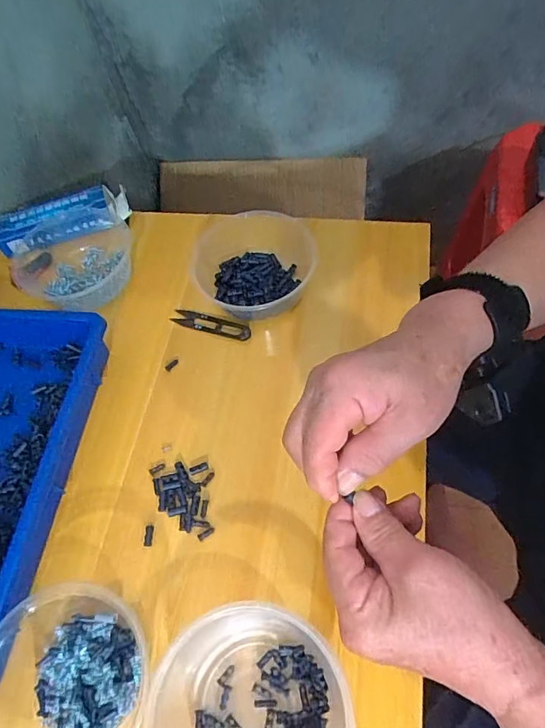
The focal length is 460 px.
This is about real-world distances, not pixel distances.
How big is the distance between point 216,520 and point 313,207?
2.733 feet

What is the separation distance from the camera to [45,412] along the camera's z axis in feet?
1.65

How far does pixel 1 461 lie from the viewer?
48.5cm

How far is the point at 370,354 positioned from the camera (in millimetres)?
273

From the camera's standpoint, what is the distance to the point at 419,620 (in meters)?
0.23

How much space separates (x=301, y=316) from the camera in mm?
543

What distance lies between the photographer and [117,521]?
1.473 feet

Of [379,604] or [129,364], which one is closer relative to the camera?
[379,604]

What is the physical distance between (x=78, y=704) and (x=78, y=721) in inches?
0.45

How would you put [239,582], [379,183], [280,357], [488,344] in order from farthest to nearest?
1. [379,183]
2. [280,357]
3. [239,582]
4. [488,344]

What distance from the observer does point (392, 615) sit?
0.23 metres

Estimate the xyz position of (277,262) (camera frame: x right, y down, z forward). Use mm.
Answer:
(7, -125, 580)

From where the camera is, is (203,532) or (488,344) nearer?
(488,344)

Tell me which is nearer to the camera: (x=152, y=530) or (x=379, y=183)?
(x=152, y=530)

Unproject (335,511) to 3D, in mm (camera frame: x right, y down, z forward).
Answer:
(38, 89, 279)

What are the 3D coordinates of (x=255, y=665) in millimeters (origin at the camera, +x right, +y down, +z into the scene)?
(-14, 246, 375)

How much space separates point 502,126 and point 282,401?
75.5 cm

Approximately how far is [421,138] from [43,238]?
710mm

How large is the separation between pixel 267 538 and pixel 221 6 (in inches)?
28.32

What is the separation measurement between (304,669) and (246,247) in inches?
17.39

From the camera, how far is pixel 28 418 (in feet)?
1.65

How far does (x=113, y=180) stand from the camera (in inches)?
37.53

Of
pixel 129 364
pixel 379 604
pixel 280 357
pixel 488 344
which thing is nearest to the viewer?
pixel 379 604
